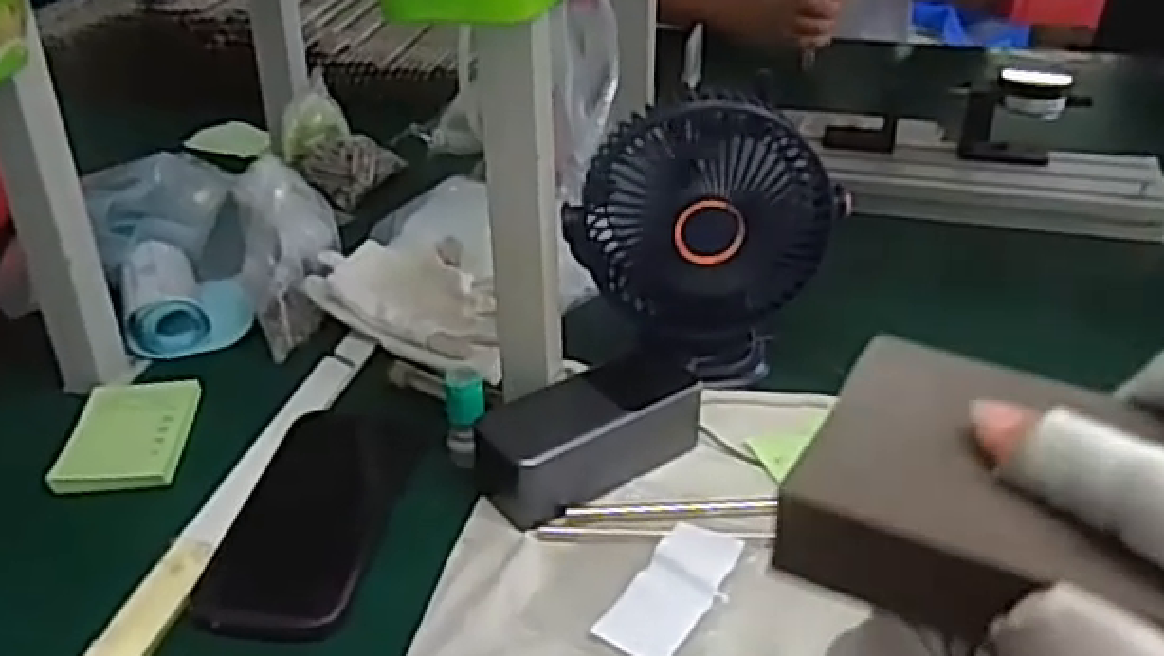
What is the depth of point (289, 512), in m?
0.62
